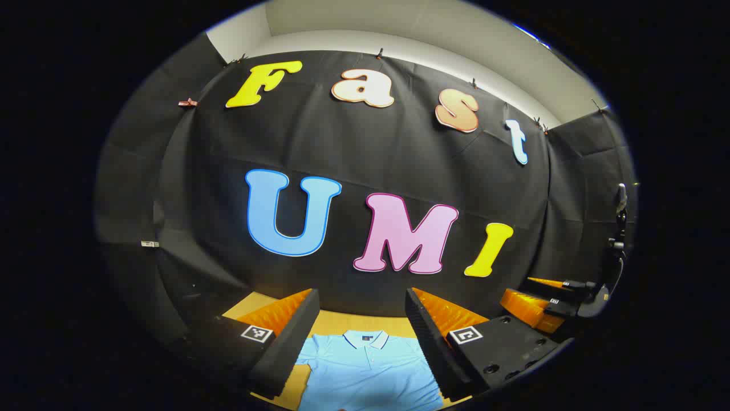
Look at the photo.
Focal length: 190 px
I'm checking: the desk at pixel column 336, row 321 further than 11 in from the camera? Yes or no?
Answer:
Yes.
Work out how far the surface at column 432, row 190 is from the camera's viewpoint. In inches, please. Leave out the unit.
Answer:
23.9
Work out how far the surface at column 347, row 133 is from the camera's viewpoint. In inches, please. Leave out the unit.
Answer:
22.5
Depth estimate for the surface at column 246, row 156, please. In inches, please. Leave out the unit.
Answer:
21.2
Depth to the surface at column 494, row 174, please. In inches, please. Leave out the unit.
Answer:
23.8
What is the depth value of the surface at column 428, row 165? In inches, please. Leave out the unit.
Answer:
23.5
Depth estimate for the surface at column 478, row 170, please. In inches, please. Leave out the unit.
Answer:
23.6
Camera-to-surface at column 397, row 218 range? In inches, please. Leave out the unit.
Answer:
24.0
